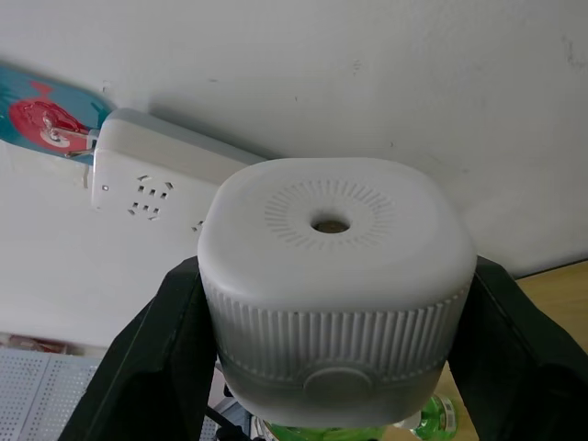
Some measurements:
How far does point (521,141) lie from the point of view of this shot? Reply in plain English.
Answer: From the look of it, point (521,141) is 190 mm from the camera.
Checking: how far is point (415,360) from the mosquito repellent heater seen at (334,284)? Reply in plain English.
Answer: Going straight from point (415,360) to the mosquito repellent heater seen at (334,284) covers 24 mm.
Is the mosquito repellent heater seen at (334,284) more than 150 mm from where the picture was taken?
Answer: No.
Could you figure out which of point (415,360) and point (571,63) is farther away? Reply in plain English.
Answer: Comparing point (571,63) and point (415,360), the more distant object is point (571,63).
What's the depth of point (336,388) in this frame? Reply in plain English.
Answer: Seen from the camera, point (336,388) lies at a depth of 69 mm.
depth of point (377,27)
Reply in plain English.
Answer: The camera depth at point (377,27) is 142 mm.
Now determine: point (382,329) or point (385,51), which is farther from the camera? Reply in plain English.
Answer: Out of point (382,329) and point (385,51), the one further from the camera is point (385,51).
